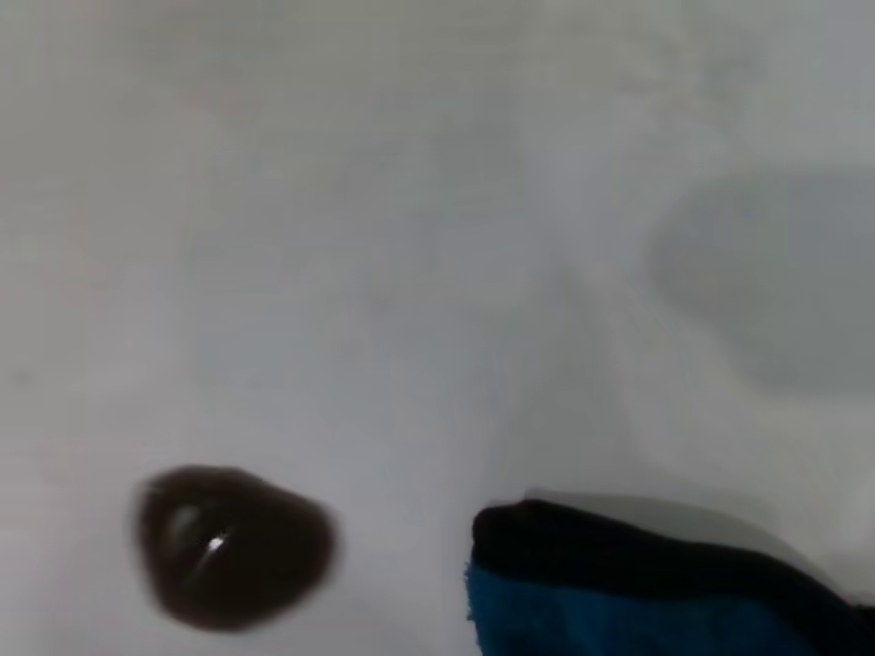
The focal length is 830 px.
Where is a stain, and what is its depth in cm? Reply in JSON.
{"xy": [234, 545], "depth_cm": 20.1}
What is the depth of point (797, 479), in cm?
20.3
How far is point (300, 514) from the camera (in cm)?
20.1
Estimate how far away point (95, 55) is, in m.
0.210
